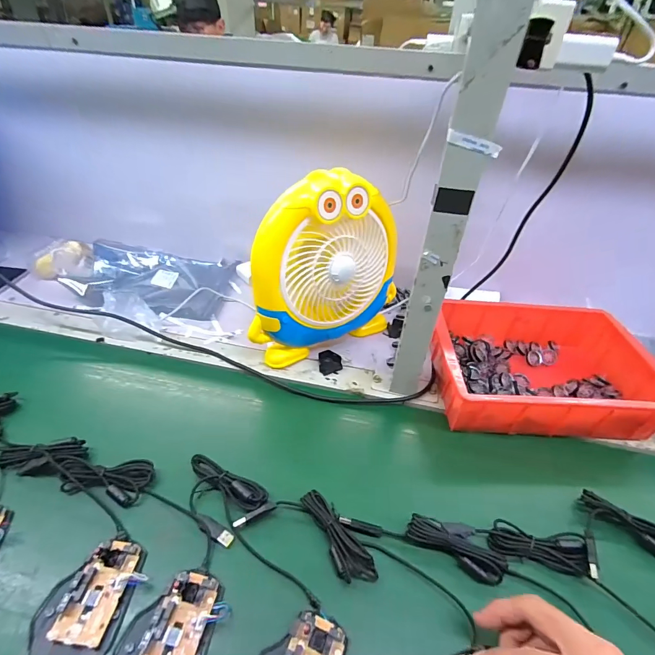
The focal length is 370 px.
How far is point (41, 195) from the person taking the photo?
2.633ft

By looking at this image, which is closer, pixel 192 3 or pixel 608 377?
pixel 608 377

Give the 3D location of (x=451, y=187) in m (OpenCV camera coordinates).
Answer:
(0.119, -0.134, 0.352)

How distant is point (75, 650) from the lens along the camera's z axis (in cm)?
31.0

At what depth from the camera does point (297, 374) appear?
568 mm

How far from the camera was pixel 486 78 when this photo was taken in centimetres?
29.9

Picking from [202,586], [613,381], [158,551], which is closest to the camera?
[202,586]

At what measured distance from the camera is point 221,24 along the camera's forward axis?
53.33 inches

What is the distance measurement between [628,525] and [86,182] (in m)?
1.13

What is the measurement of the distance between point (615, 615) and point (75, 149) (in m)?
1.15

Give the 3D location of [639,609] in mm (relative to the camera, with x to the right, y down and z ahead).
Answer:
(293, 265, 347)

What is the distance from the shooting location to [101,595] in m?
0.33

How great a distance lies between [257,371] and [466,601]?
0.38 metres

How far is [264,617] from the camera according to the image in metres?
0.34

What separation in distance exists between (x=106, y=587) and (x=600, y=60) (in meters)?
0.67

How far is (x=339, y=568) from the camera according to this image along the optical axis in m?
0.36

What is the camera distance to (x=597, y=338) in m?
0.59

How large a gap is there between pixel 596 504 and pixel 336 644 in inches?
12.61

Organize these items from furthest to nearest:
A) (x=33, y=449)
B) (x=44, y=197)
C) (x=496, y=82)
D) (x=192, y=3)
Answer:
(x=192, y=3) > (x=44, y=197) > (x=33, y=449) > (x=496, y=82)

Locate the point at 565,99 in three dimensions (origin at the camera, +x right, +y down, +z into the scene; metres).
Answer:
(0.288, -0.275, 0.445)

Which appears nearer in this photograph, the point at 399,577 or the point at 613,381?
the point at 399,577

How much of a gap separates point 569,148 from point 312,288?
0.36 m

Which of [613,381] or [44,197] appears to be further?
[44,197]
